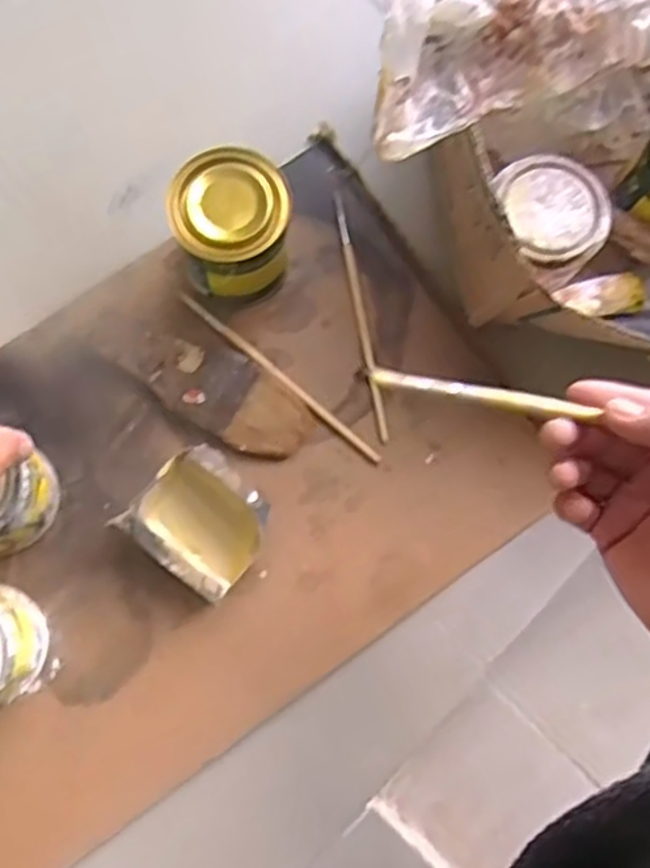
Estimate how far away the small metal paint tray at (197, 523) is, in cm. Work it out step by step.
Opposite edges: (152, 480), (250, 568)
Real span across the line of sight ≈ 8.2 cm
Span in pixels = √((250 - 152)² + (568 - 480)²) = 132 px
Focal length ≈ 810 px
Depth = focal length × real span / span in pixels = 810 × 8.2 / 132 = 50.3 cm
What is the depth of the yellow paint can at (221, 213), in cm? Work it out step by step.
Opposite edges: (228, 146), (228, 300)
Real span across the line of sight ≈ 9.8 cm
Span in pixels = 300 - 146 = 154 px
Depth = focal length × real span / span in pixels = 810 × 9.8 / 154 = 51.5 cm
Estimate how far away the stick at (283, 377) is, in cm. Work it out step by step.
Opposite edges: (180, 292), (380, 464)
Real span across the line of sight ≈ 17.5 cm
Span in pixels = √((380 - 180)² + (464 - 292)²) = 264 px
Depth = focal length × real span / span in pixels = 810 × 17.5 / 264 = 53.7 cm
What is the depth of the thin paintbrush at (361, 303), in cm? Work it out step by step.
Opposite edges: (336, 190), (385, 443)
Real span across the line of sight ≈ 17.3 cm
Span in pixels = √((385 - 336)² + (443 - 190)²) = 258 px
Depth = focal length × real span / span in pixels = 810 × 17.3 / 258 = 54.3 cm
